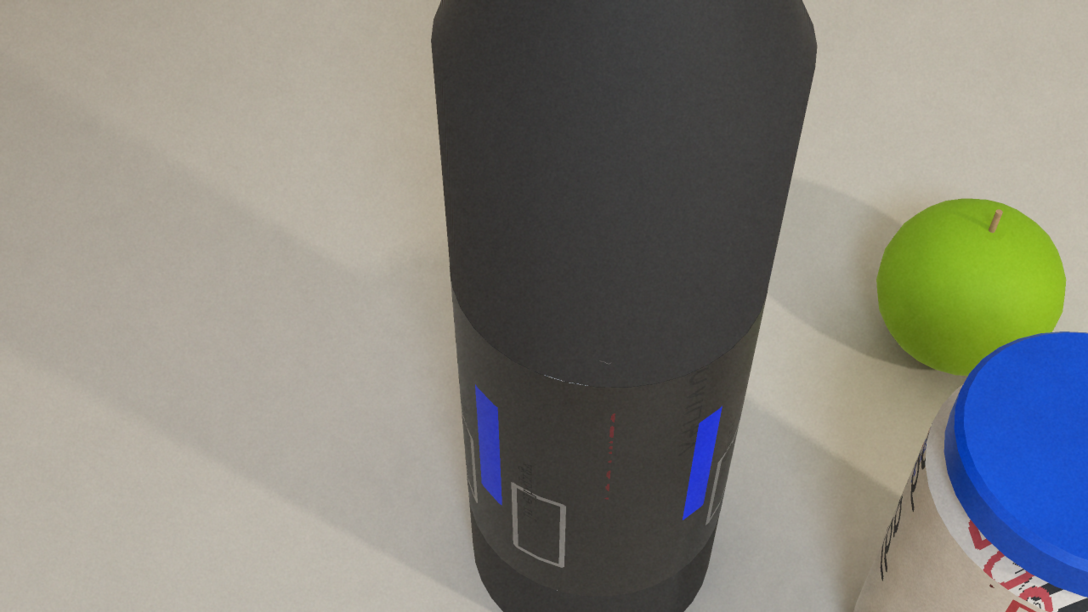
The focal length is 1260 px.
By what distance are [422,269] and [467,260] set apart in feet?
0.791

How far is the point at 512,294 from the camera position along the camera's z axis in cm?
30.5

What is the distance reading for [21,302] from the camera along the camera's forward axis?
0.539 metres

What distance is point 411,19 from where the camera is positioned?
2.176ft

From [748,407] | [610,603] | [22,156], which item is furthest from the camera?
[22,156]

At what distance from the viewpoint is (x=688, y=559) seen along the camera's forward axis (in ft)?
1.355

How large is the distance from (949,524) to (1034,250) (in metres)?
0.176

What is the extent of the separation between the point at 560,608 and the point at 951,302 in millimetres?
187

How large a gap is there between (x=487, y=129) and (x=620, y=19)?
1.51 inches

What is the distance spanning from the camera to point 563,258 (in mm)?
286

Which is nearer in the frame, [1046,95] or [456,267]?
[456,267]

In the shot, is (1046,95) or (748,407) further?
(1046,95)

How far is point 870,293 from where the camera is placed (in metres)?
0.543

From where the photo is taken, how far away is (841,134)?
608 millimetres

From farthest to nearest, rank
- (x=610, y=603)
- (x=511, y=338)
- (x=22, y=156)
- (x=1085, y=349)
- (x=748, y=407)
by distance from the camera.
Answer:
(x=22, y=156)
(x=748, y=407)
(x=610, y=603)
(x=1085, y=349)
(x=511, y=338)

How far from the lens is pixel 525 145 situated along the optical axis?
26.4cm

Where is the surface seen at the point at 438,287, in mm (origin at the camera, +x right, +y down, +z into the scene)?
(-46, -8, 545)

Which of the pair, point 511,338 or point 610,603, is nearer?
point 511,338

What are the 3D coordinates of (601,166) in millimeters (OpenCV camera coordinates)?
(12, -29, 261)

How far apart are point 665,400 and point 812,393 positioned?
197mm

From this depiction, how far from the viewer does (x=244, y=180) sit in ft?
1.925

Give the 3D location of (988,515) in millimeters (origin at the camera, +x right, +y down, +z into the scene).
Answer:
(114, 54, 322)

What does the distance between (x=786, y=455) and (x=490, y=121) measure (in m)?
0.266
